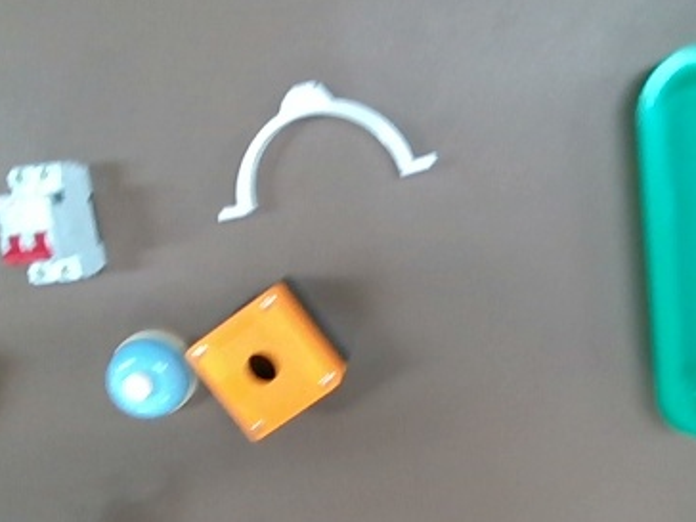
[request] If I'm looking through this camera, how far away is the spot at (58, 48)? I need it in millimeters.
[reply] 538 millimetres, roughly.
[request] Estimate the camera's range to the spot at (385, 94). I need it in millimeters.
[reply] Looks like 514 millimetres.
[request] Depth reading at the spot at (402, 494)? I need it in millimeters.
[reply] Close to 558 millimetres.
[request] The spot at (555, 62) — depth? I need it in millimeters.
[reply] Roughly 497 millimetres from the viewpoint.
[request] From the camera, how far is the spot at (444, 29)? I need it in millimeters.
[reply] Close to 503 millimetres.
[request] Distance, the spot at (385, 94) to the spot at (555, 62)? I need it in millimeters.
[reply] That's roughly 116 millimetres.
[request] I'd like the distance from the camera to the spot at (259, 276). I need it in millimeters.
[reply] Roughly 544 millimetres.
